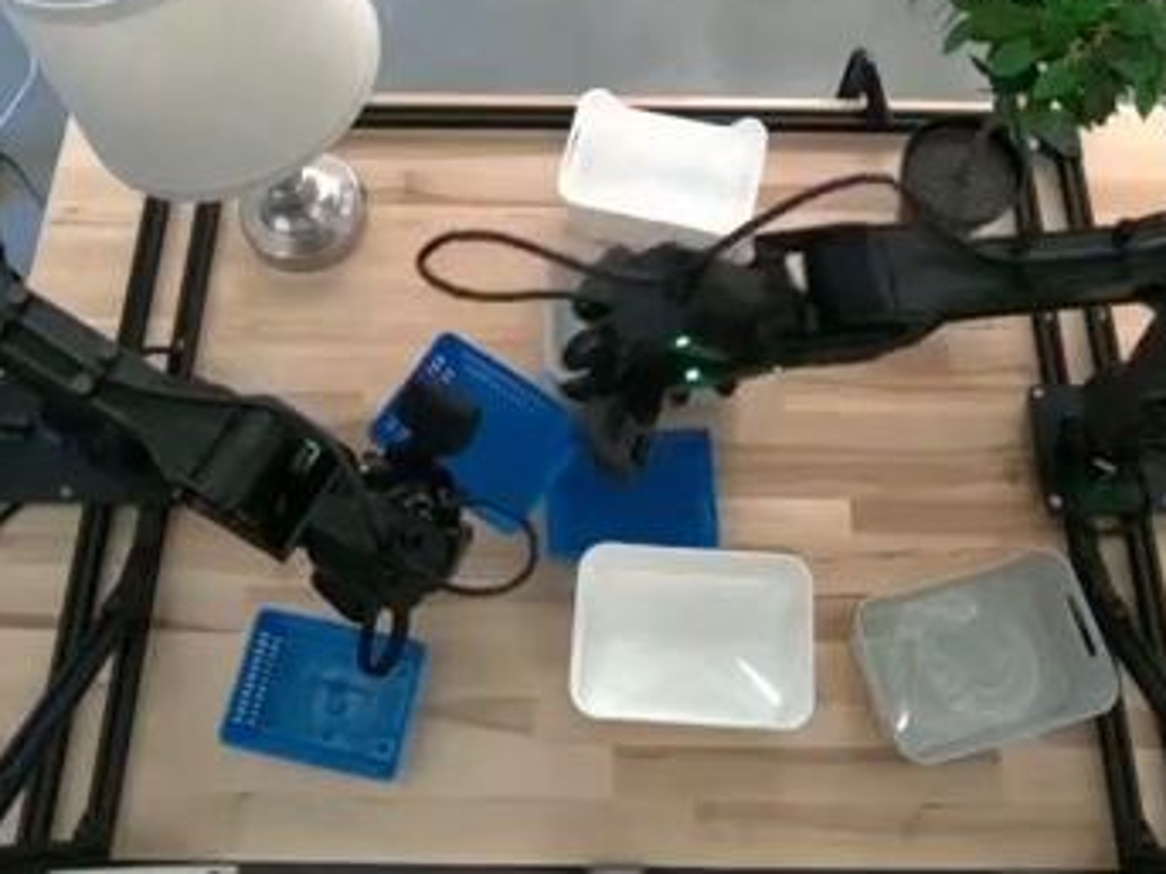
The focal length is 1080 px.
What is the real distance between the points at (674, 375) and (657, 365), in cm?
1.3
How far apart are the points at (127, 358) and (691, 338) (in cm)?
33.6
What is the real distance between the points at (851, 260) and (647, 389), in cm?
17.5
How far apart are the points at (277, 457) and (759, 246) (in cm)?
31.5
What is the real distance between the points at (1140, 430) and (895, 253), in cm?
39.5
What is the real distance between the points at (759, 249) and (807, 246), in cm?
2.9
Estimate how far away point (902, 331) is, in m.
0.635
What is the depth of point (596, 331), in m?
0.684
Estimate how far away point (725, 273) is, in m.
0.604
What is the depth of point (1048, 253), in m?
0.631
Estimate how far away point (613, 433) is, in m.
0.689
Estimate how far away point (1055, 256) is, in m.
0.630
